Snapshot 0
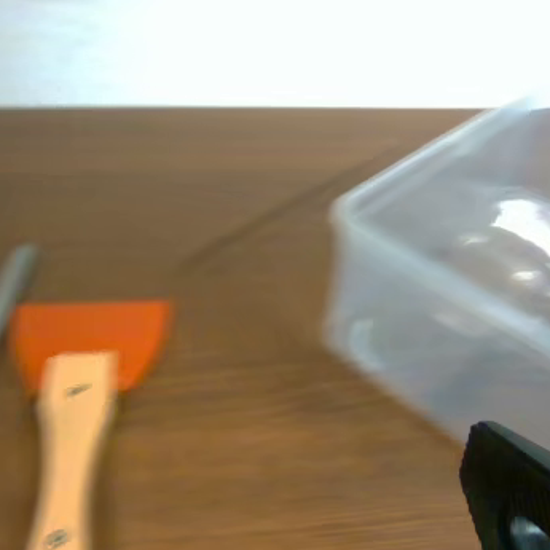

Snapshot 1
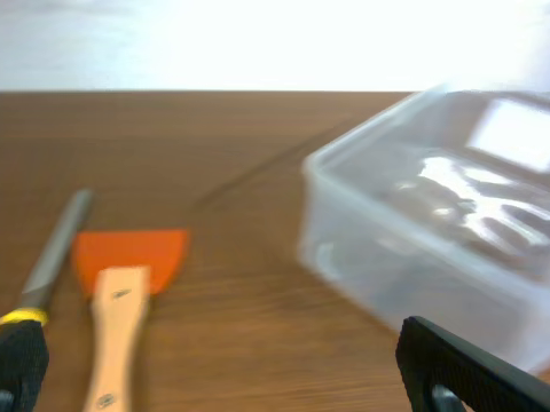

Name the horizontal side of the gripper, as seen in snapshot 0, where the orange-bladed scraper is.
Left
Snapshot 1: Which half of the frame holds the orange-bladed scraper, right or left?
Left
